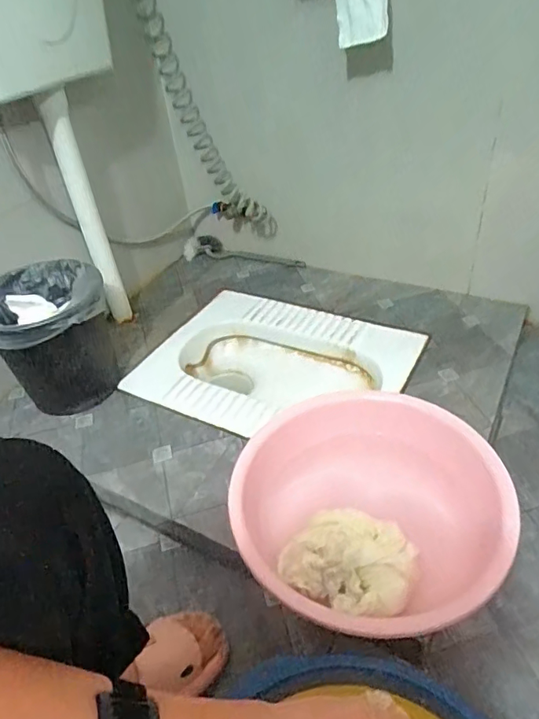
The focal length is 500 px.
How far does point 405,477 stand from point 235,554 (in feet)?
0.989

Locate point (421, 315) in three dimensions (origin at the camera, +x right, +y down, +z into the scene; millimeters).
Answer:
(364, -104, 1203)

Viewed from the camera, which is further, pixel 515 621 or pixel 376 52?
pixel 376 52

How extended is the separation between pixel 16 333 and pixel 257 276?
0.750 meters

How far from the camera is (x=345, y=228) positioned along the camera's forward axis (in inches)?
65.65

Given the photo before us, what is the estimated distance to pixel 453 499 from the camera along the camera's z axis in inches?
29.51

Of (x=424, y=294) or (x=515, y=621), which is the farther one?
(x=424, y=294)

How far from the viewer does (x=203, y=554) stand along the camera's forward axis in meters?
0.828

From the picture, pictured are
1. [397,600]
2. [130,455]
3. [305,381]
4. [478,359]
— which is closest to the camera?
[397,600]

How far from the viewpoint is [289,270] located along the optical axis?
57.43 inches

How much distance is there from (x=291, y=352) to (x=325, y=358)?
3.48 inches

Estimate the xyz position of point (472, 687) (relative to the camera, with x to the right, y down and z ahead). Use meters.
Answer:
(0.263, 0.425, 0.652)

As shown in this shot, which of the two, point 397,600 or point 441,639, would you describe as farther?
point 441,639

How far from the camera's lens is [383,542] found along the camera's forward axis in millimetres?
659

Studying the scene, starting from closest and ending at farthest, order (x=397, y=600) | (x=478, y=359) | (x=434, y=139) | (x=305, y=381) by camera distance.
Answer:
(x=397, y=600)
(x=478, y=359)
(x=305, y=381)
(x=434, y=139)

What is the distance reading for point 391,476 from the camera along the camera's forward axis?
78.3 cm

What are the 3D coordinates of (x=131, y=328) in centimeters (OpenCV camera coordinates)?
(-36.4, -8.2, 132.7)

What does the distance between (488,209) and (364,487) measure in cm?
93.2

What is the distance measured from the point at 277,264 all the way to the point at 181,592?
38.29 inches

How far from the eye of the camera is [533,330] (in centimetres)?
117.5

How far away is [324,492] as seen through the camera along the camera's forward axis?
783mm

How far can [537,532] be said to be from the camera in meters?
0.805

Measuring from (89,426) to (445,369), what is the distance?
736 mm
